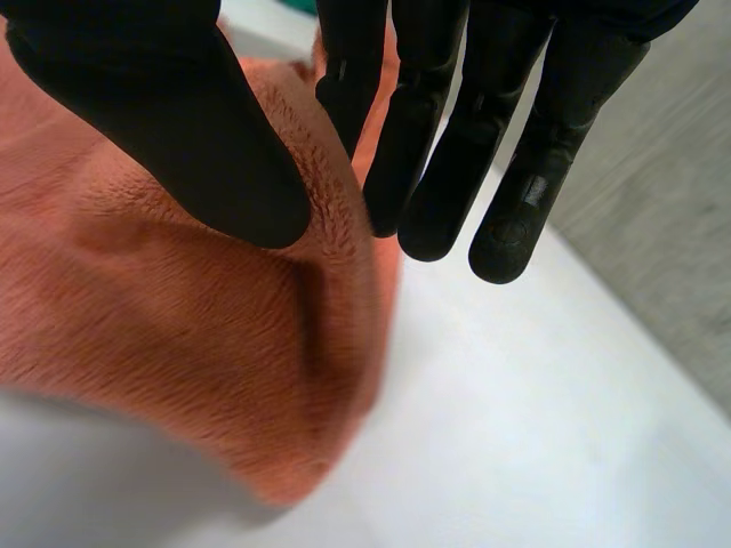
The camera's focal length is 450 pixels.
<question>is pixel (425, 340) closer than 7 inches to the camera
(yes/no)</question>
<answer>no</answer>
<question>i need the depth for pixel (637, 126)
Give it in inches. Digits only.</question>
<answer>22.4</answer>
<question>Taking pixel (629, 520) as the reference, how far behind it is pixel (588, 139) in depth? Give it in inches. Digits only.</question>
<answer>13.0</answer>
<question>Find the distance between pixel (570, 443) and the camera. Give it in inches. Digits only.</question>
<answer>11.7</answer>
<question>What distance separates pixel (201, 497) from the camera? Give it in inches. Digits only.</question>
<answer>6.0</answer>
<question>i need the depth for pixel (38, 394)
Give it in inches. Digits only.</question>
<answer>5.7</answer>
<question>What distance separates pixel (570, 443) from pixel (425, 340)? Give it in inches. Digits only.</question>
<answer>4.9</answer>
